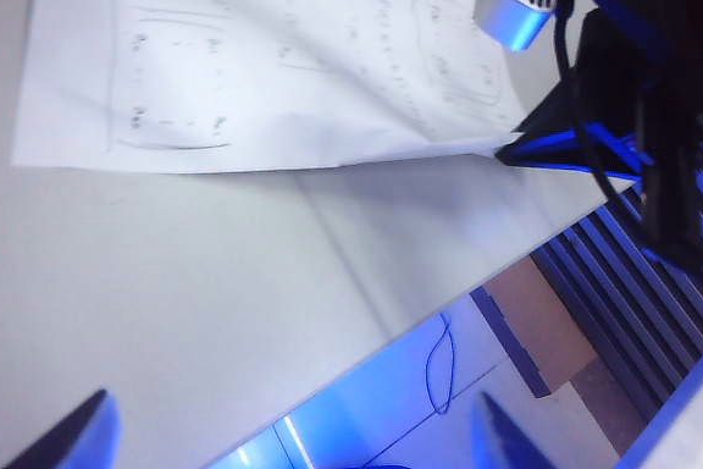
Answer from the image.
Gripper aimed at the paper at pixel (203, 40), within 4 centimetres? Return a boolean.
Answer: False
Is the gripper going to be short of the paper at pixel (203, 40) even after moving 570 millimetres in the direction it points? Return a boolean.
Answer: False
